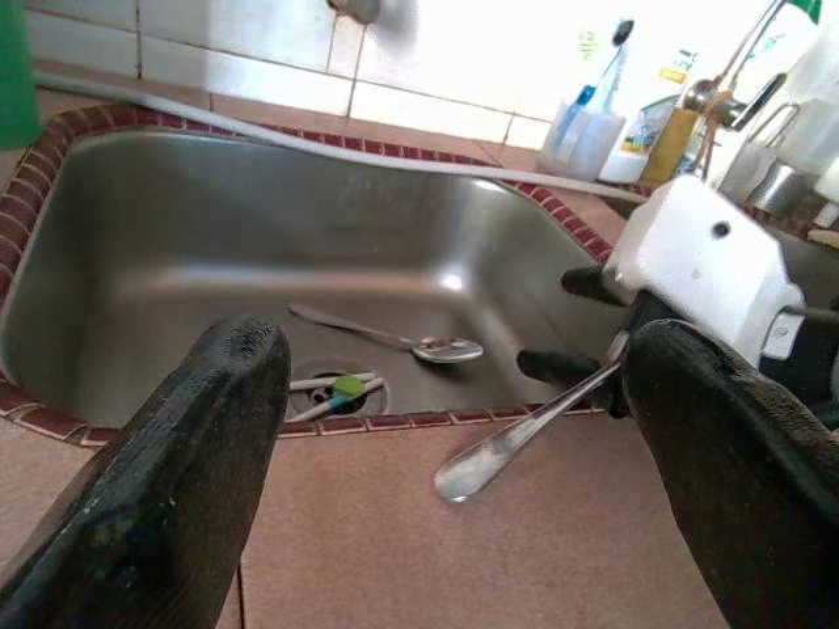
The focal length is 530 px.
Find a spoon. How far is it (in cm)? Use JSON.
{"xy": [443, 350], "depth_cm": 49.7}
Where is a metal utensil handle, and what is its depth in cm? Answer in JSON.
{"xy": [462, 477], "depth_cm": 20.0}
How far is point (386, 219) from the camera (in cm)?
51.4
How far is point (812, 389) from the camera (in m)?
0.20
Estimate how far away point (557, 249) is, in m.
0.48
